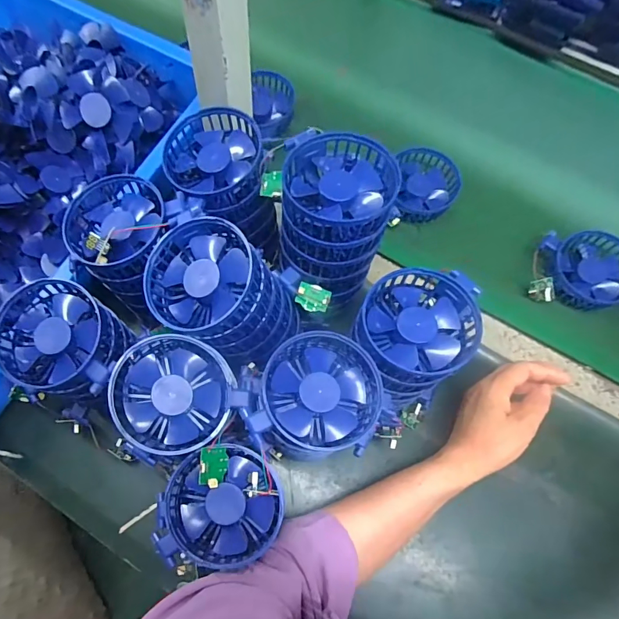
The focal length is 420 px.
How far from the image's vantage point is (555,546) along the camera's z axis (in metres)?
0.43

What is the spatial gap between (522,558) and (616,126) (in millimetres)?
601

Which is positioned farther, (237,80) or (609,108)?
(609,108)

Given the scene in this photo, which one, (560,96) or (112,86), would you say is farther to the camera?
(560,96)

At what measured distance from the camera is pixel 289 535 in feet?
1.04

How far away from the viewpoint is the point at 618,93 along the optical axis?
687 millimetres

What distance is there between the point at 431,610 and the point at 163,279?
409mm

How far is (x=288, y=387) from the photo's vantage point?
0.34 metres

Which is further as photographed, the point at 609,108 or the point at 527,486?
the point at 609,108

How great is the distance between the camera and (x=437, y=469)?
38.9 cm

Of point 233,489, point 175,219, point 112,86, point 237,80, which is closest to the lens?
point 233,489

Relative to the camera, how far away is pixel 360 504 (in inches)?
15.08

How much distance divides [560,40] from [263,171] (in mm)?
516

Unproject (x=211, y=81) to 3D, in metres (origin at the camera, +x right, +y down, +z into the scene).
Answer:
(-0.094, -0.196, 0.403)

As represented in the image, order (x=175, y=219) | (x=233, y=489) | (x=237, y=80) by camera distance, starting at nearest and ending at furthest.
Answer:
(x=233, y=489) → (x=175, y=219) → (x=237, y=80)

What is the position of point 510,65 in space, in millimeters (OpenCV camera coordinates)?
(267, -324, 701)

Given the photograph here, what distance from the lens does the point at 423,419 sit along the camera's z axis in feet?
1.45

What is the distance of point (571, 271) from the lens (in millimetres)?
527

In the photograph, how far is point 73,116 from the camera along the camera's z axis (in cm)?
45.2

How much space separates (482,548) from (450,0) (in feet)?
2.38

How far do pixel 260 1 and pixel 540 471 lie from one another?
759 millimetres

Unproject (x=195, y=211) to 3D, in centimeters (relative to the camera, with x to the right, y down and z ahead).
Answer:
(-9.5, -7.3, 34.0)

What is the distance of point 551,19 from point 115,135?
59.3 centimetres
